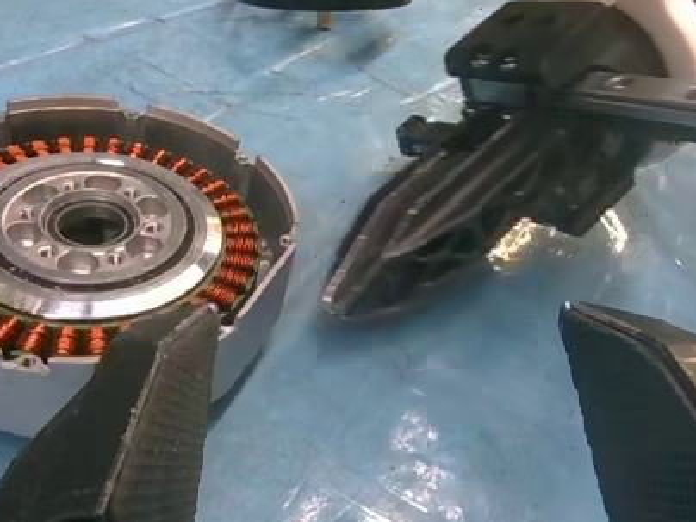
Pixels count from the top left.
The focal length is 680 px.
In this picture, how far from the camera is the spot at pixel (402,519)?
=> approx. 14.1cm
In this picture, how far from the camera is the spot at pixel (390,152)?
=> approx. 25.0cm
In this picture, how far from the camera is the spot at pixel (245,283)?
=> approx. 15.0cm
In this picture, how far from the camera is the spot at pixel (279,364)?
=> approx. 16.6cm
